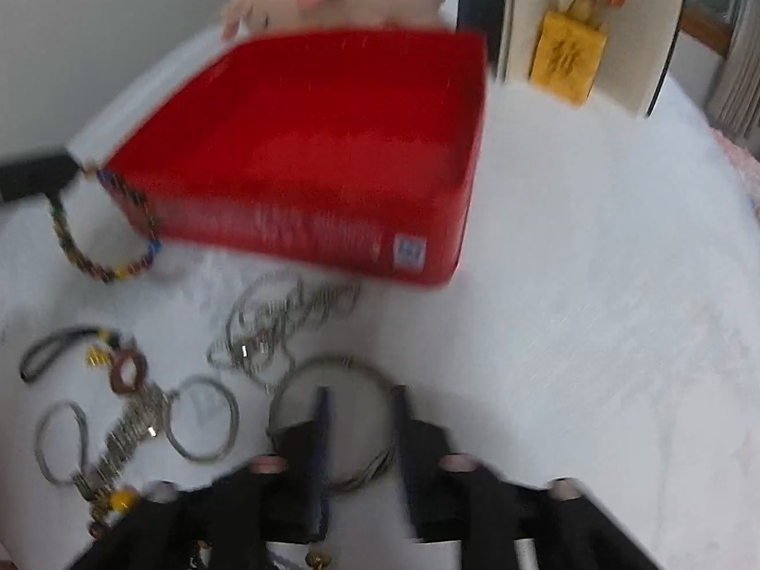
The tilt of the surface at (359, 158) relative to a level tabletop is 0 degrees.
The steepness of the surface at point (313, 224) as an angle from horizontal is 89 degrees.
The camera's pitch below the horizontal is 58 degrees.
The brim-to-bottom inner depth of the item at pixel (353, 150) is 65 mm.
